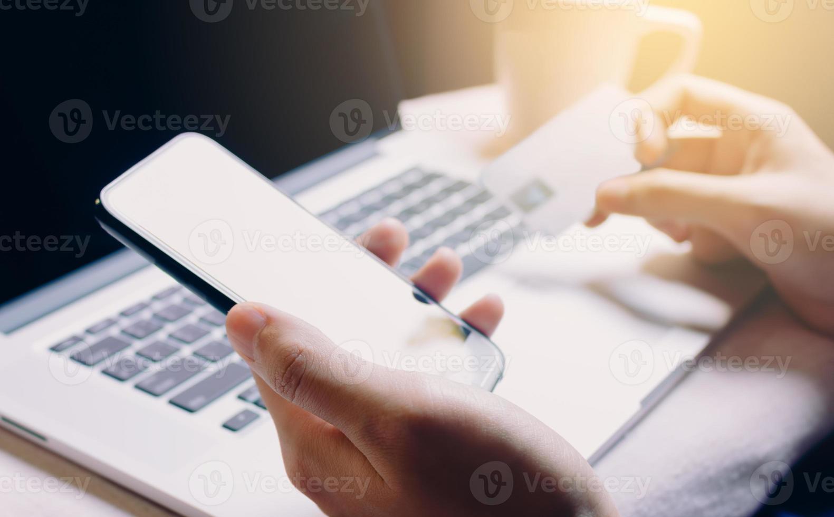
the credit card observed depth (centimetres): 37.7
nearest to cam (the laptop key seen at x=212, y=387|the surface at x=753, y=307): laptop key seen at x=212, y=387
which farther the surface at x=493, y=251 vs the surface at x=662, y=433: surface at x=493, y=251
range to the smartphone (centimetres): 28.3
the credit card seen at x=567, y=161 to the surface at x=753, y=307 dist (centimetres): 9.9
